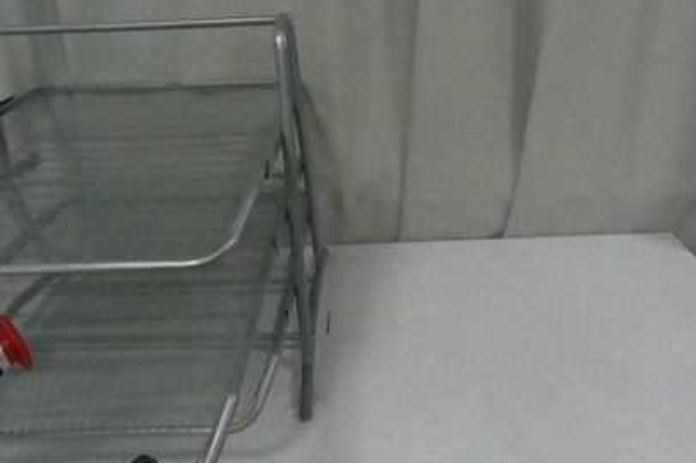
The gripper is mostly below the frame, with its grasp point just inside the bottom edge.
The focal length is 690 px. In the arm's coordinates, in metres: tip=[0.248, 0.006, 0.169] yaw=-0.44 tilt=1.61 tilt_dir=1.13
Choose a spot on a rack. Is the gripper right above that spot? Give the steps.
Rack: at (297, 228)
Where the gripper would land: below the picture
Offset right in the picture ≈ -0.058 m
Offset up in the picture ≈ 0.388 m
Picture right, in the arm's axes = (cos(yaw), sin(yaw)) = (cos(-0.44), sin(-0.44)) = (0.905, -0.426)
Picture up, in the arm's axes = (-sin(yaw), cos(yaw)) = (0.426, 0.905)
Move = offset right × picture right + offset up × picture up = -0.058 × (0.905, -0.426) + 0.388 × (0.426, 0.905) = (0.113, 0.376) m
New position = tip + move = (0.248, 0.006) + (0.113, 0.376) = (0.361, 0.382) m
Length of the move = √(0.113² + 0.376²) = 0.393 m
Lined up (within 0.02 m)? 0.393 ≥ 0.02, so no
